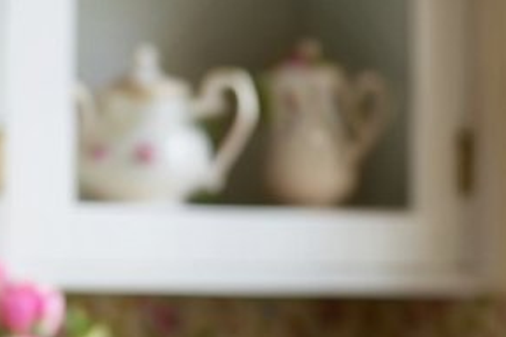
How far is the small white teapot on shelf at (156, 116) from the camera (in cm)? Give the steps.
Edges: (77, 121), (259, 121)
Real size ≈ 21.2 cm
Size in pixels = 259 - 77 = 182 px
Focal length ≈ 2790 px
Distance = focal length · real size / size in pixels = 2790 · 21.2 / 182 = 325.0 cm
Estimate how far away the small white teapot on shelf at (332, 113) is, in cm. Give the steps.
Edges: (315, 40), (315, 207)
Real size ≈ 20.3 cm
Size in pixels = 207 - 40 = 167 px
Distance = focal length · real size / size in pixels = 2790 · 20.3 / 167 = 339.1 cm
